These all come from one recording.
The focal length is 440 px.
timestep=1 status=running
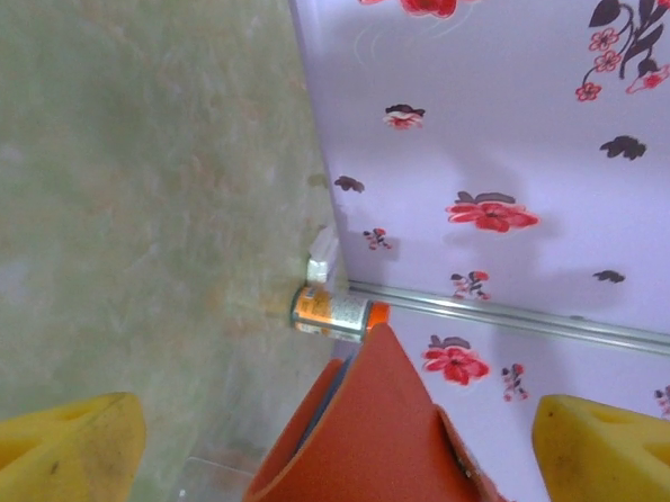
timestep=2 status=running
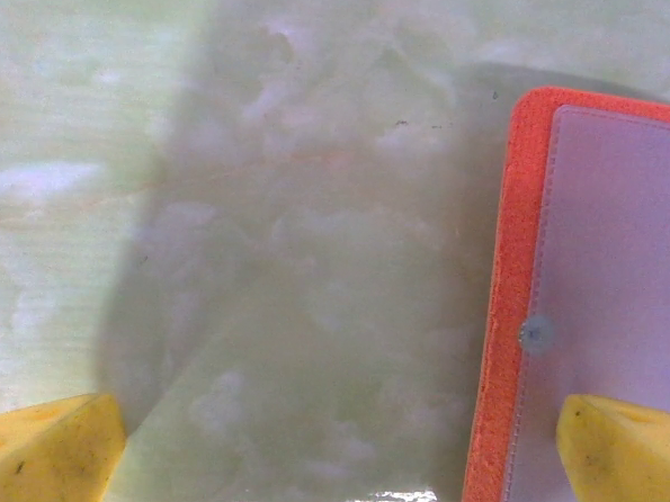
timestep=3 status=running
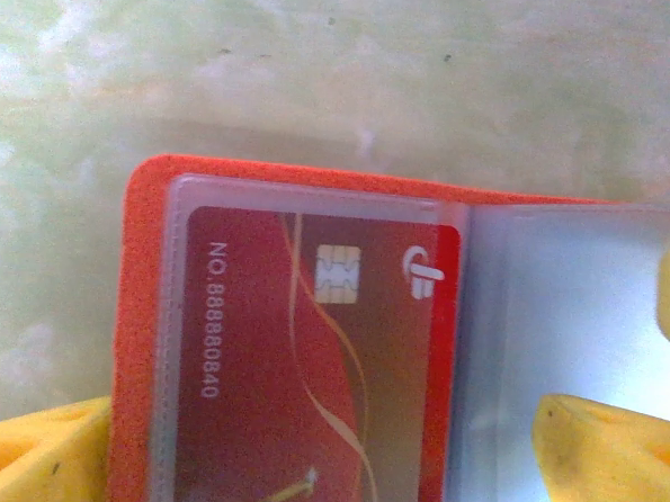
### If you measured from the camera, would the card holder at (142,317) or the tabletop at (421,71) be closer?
the card holder

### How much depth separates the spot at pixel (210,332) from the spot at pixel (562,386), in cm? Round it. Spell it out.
two centimetres

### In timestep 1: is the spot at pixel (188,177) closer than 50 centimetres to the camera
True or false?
true

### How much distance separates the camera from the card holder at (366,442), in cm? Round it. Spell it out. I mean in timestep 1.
ten centimetres

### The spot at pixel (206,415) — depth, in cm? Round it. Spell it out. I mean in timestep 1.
thirty-four centimetres

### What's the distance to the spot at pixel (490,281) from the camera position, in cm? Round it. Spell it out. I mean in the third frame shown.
ten centimetres

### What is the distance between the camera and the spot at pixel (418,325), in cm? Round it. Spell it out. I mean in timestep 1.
eighty-five centimetres

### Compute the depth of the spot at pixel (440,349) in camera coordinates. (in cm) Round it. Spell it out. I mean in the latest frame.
nine centimetres

